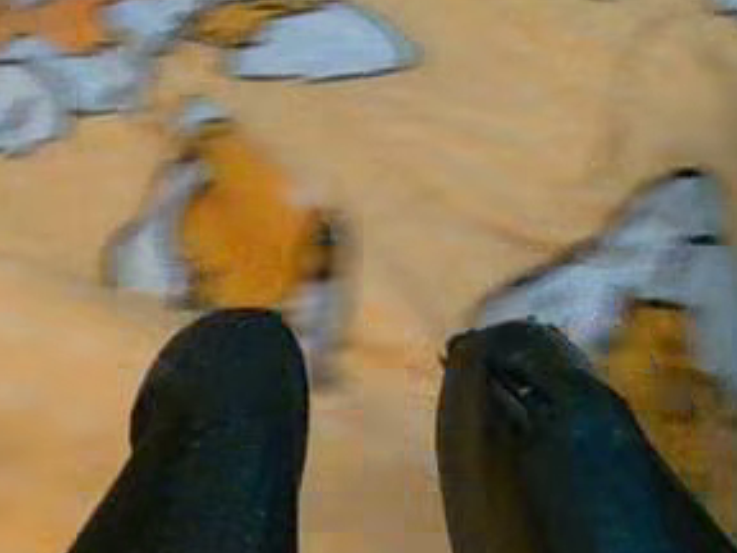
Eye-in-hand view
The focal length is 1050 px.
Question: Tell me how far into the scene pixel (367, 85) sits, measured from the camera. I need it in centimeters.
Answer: 62

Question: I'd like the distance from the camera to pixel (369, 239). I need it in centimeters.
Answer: 49

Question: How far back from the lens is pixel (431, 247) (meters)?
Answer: 0.49

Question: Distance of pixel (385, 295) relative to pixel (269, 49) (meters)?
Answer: 0.29

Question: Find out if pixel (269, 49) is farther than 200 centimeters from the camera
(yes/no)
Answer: no

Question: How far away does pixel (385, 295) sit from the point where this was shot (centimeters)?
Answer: 42

